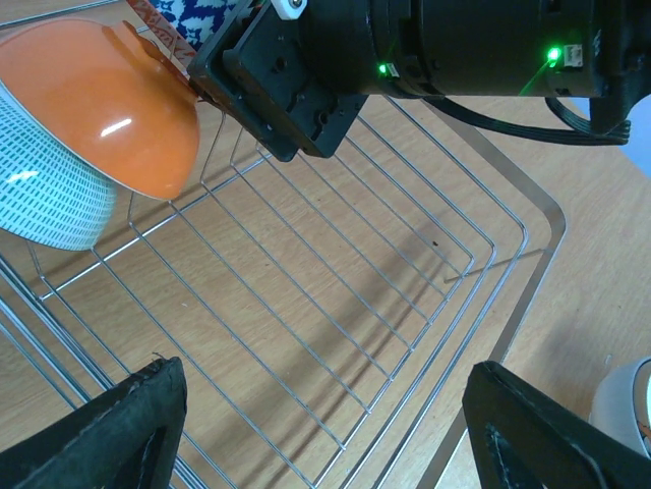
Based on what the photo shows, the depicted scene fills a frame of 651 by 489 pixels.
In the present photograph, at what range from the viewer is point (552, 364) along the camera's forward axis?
1.228 feet

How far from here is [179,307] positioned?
0.283 m

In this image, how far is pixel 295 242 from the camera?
339 mm

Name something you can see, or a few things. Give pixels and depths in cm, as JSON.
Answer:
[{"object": "pale blue-green bowl", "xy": [41, 199], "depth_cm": 16.3}, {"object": "dish rack", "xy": [336, 306], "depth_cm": 32.5}, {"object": "orange bowl", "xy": [102, 102], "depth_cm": 18.9}]

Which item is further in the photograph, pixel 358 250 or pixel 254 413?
pixel 358 250

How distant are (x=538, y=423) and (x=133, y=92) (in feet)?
0.704

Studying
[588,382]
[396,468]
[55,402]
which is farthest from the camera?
[588,382]

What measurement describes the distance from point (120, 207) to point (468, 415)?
11.33 inches

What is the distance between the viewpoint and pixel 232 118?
37.1cm

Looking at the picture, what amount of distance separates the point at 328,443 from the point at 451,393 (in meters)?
0.114

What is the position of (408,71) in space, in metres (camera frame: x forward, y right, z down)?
(0.138, 0.030, -0.059)

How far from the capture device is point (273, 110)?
0.171m

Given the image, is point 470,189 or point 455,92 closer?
point 455,92

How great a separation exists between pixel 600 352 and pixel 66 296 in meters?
0.480

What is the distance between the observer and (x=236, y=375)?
0.901ft

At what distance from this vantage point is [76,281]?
26.6cm

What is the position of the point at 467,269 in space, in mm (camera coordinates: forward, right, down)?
(390, 142, 27)

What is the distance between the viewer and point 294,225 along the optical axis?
1.138 ft
